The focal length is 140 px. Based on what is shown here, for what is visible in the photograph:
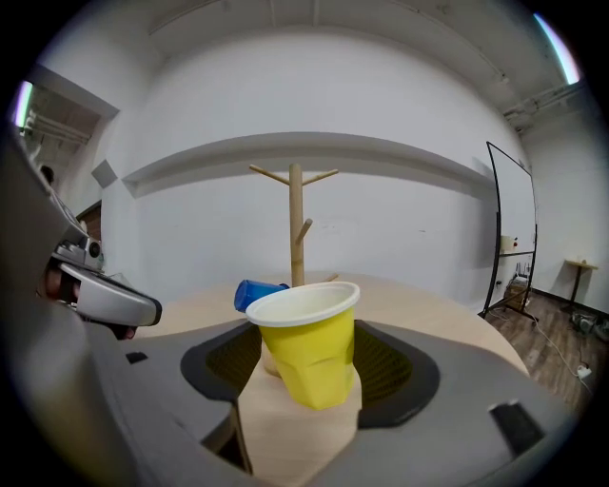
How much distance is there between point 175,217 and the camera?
2.585 ft

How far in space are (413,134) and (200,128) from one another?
1270 mm

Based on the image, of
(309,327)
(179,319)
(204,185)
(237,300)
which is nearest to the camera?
(309,327)

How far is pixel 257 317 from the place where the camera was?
0.093m

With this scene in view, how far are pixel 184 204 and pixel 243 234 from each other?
0.500m

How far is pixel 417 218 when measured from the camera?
81.5 cm

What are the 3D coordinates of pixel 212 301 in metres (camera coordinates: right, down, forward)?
(-0.332, 0.199, 0.442)

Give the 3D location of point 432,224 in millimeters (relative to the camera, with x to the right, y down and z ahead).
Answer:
(907, -147, 821)

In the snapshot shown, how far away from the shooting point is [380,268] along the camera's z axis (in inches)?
33.03

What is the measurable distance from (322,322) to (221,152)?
3.401 ft

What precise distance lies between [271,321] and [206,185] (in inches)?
40.23

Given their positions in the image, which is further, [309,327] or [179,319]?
[179,319]

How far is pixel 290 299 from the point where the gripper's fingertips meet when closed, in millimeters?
13

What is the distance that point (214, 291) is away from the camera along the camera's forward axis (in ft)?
1.707

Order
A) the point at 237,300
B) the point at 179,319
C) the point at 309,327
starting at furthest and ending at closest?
1. the point at 179,319
2. the point at 237,300
3. the point at 309,327

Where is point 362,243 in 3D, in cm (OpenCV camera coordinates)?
(33.9, -1.5, 82.4)

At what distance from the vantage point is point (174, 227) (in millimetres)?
794

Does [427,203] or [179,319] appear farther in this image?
[427,203]

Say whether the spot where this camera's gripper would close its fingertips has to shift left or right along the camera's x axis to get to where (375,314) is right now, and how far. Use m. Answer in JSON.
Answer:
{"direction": "right", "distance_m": 0.205}

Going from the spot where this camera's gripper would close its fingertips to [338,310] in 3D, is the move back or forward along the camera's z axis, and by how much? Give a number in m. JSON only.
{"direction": "back", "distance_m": 0.032}

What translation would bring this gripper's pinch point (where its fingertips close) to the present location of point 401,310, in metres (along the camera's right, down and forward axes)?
(0.293, 0.142, 0.253)

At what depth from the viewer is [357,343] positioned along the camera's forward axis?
0.094 m

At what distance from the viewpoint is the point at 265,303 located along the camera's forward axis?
0.363 ft

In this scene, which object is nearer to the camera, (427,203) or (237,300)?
(237,300)

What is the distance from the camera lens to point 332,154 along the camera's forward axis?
771mm

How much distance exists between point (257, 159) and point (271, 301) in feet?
2.968

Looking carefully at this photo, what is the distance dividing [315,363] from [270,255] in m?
0.770
